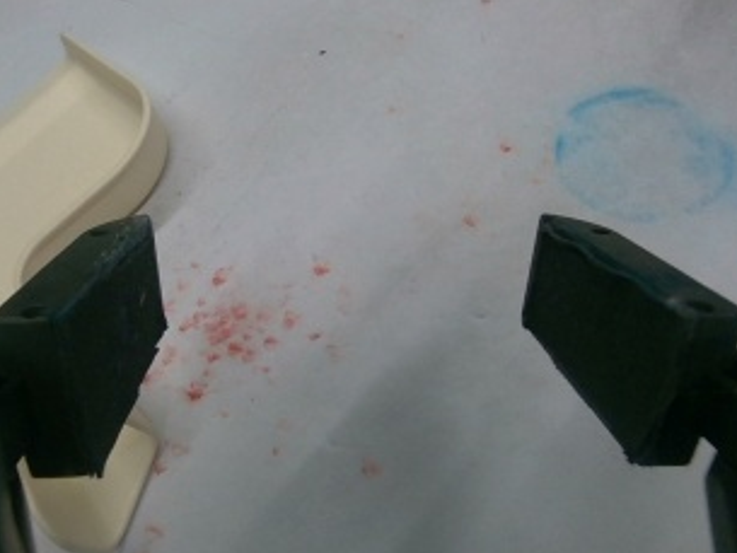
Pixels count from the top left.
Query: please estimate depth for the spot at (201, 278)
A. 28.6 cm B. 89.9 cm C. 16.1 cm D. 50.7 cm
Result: C
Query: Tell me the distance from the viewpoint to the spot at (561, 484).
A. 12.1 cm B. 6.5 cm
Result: A
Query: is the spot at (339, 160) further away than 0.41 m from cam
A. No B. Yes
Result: A
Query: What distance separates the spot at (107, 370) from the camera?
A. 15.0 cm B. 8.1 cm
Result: B
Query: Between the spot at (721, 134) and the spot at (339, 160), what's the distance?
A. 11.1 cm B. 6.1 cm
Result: A
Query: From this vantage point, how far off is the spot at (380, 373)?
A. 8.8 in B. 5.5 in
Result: B
